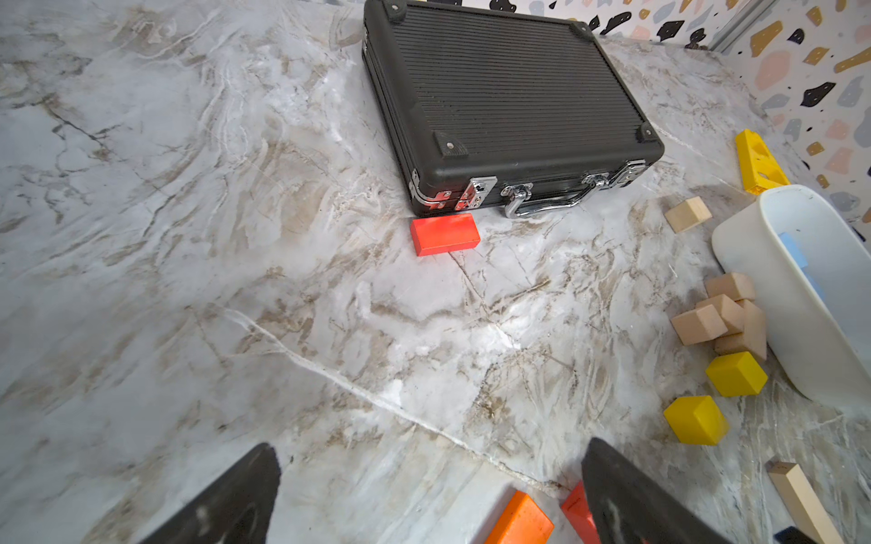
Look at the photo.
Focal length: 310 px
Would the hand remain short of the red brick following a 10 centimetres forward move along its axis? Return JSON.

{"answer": true}

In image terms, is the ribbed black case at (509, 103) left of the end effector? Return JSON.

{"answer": false}

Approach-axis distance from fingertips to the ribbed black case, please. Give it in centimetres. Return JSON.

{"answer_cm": 27.5}

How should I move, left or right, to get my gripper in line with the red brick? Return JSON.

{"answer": "right"}

